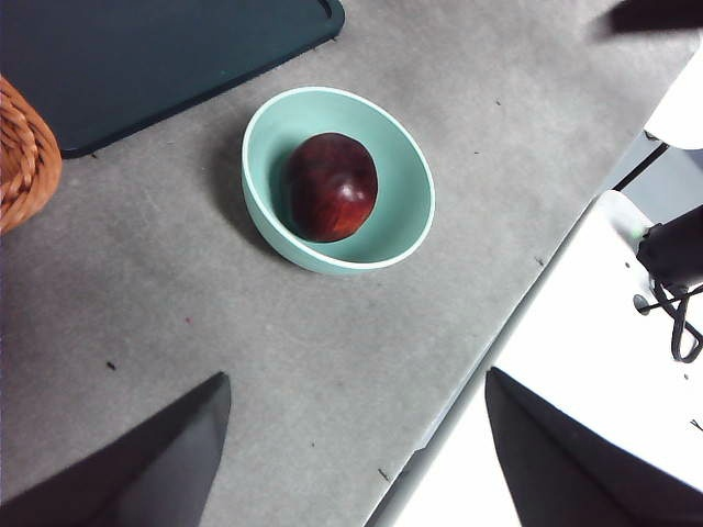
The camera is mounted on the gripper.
For this image, determine the depth of pixel (81, 334). (in centimeters)
Approximately 25.1 cm.

Is pixel (527, 238) farther from the camera than pixel (504, 367), or is it the other way around?
Pixel (527, 238) is further away.

How far away from the viewer does pixel (166, 75) sit? (in centimeters)
I'd estimate 32.4 cm.

